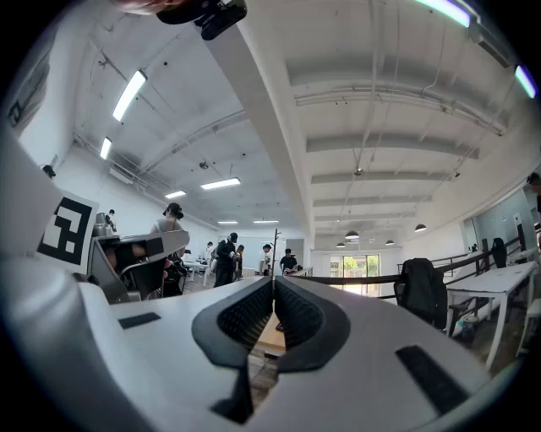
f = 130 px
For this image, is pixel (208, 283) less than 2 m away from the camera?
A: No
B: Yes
A
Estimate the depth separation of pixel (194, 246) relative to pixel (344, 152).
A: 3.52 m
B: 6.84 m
A
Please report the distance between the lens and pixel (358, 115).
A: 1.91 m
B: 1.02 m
A
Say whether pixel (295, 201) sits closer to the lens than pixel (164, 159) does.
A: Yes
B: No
A
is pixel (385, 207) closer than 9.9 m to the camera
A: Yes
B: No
A
